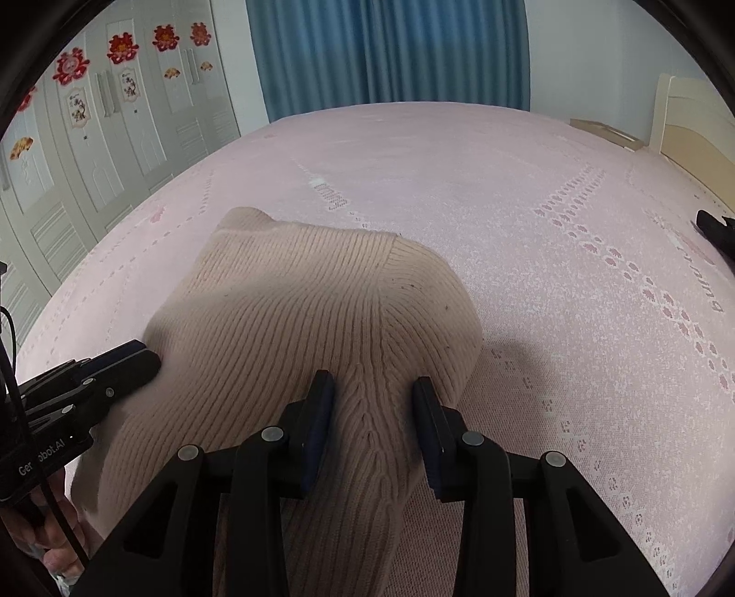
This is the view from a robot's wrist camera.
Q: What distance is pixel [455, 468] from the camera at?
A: 2.9 inches
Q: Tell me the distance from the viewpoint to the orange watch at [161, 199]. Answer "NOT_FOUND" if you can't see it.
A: NOT_FOUND
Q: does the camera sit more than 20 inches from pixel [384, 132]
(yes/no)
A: Yes
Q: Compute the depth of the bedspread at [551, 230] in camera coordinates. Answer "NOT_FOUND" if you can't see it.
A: 10.4 inches
